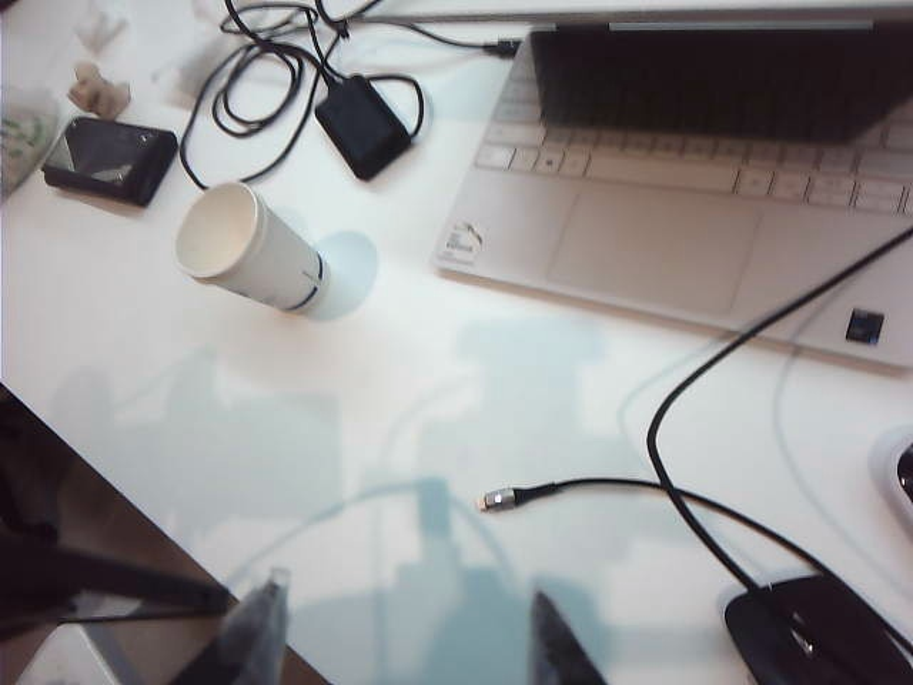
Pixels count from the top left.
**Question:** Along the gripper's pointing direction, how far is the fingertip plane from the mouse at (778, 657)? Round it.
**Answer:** approximately 0.11 m

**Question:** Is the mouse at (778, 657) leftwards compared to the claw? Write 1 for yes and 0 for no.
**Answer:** 0

